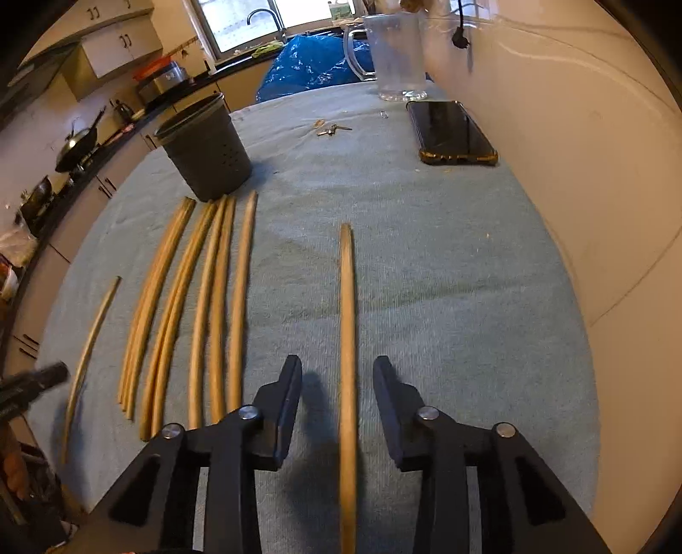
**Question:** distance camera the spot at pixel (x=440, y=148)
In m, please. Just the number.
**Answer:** 0.21

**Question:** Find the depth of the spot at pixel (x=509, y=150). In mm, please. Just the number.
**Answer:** 340

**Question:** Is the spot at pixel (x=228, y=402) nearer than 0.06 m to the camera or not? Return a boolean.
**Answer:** False

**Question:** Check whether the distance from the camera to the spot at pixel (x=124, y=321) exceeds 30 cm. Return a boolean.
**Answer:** False

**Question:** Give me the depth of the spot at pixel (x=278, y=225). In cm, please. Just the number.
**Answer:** 20

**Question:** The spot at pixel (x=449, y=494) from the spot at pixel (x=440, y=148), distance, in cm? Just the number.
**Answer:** 26

